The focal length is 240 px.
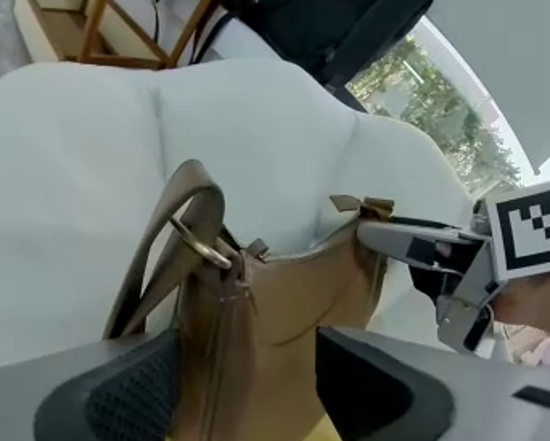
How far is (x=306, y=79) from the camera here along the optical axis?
26.9cm

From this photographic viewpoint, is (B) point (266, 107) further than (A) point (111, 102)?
Yes

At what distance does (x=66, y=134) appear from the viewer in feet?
0.40

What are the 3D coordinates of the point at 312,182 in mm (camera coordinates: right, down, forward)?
(45, -44, 282)

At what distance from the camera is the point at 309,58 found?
0.47 meters

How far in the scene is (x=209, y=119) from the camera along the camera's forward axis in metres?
0.21

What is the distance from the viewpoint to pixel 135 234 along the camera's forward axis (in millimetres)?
152

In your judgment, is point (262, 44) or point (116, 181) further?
point (262, 44)

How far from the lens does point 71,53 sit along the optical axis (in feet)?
1.05

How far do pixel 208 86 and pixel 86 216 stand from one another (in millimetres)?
159

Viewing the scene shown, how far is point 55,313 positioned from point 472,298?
29.3 centimetres

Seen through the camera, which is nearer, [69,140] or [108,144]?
[69,140]

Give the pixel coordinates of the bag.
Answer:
(253, 364)

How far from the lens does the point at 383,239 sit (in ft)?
0.75

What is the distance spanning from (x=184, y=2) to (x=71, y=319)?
75.6 cm

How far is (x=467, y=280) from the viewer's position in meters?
0.17

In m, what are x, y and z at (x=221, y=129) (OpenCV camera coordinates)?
(-0.049, -0.085, 0.213)

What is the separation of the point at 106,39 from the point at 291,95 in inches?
32.01
